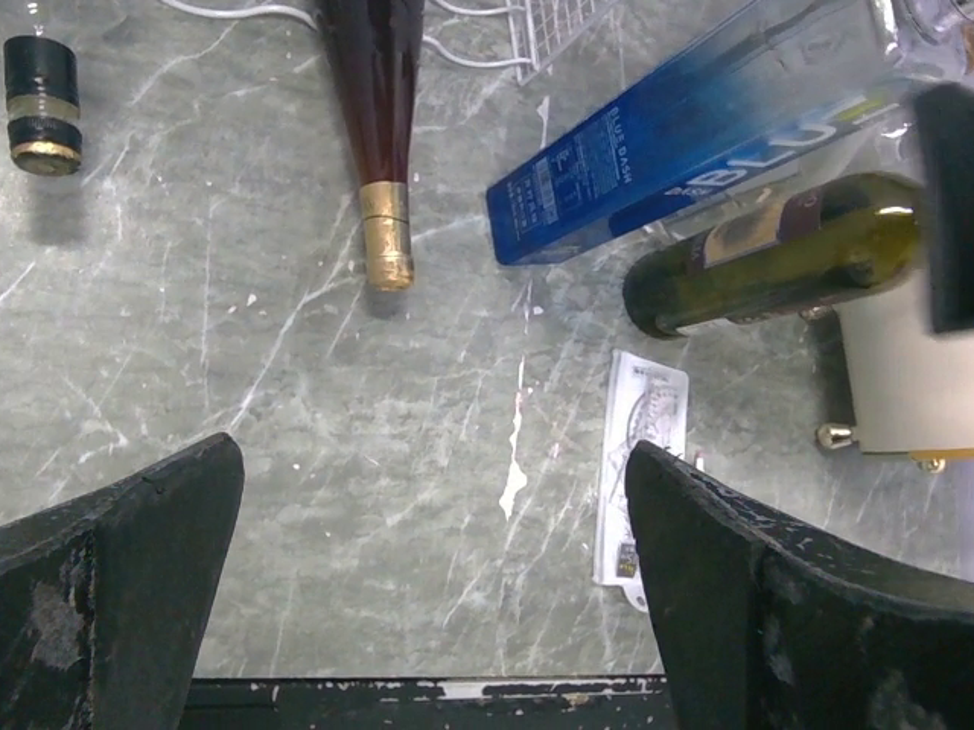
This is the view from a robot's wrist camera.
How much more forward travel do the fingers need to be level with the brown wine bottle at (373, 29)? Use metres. Looks like 0.316 m.
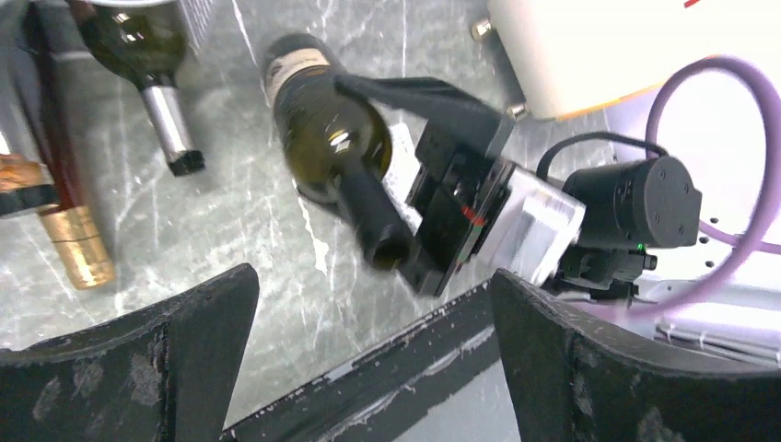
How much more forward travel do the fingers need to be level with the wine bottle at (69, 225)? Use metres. Looks like 0.099 m.
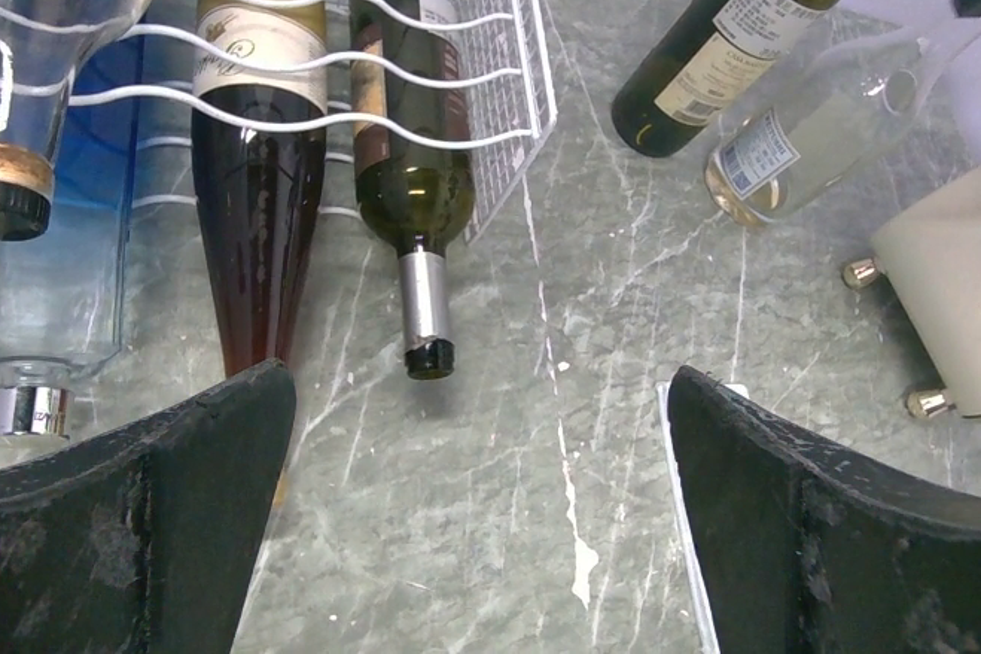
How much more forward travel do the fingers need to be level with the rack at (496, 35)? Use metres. Looks like 0.285 m.
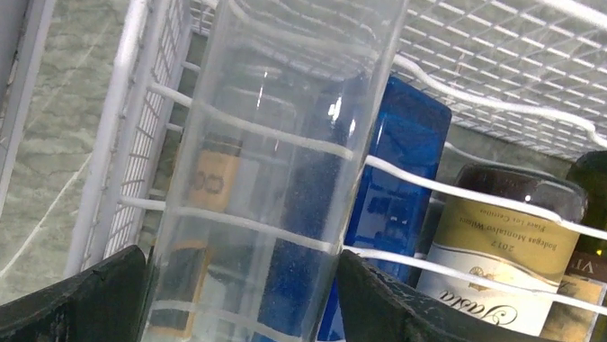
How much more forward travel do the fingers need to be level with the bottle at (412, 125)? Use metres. Looks like 0.090 m.
